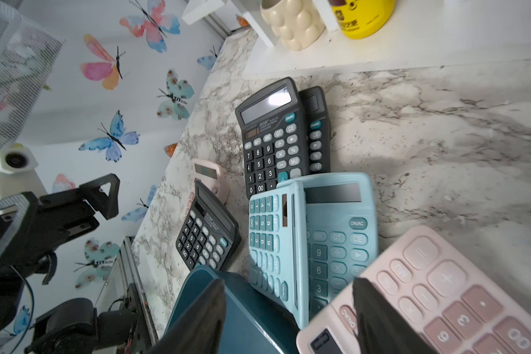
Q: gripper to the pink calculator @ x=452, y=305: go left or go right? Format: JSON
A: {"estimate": "right"}
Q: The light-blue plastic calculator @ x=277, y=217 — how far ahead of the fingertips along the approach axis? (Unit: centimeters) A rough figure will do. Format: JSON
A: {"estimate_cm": 12}
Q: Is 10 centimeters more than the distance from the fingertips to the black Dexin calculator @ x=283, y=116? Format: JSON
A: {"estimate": false}
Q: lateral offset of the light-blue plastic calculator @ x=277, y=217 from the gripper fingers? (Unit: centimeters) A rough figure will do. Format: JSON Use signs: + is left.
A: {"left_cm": 1}
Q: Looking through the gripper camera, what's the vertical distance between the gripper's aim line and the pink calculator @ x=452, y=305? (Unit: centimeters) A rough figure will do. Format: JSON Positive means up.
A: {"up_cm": -5}
